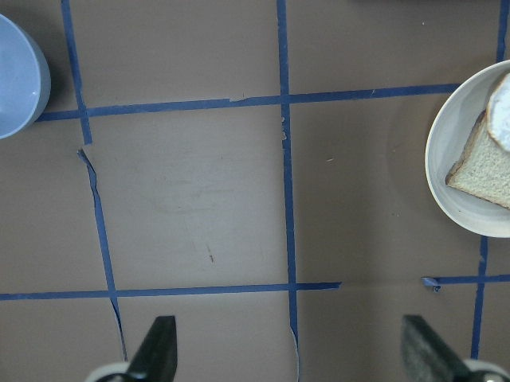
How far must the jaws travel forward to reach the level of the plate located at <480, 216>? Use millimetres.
285mm

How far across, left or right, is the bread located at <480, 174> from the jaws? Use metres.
right 0.240m

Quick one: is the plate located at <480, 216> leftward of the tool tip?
no

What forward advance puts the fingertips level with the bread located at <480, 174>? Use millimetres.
269mm

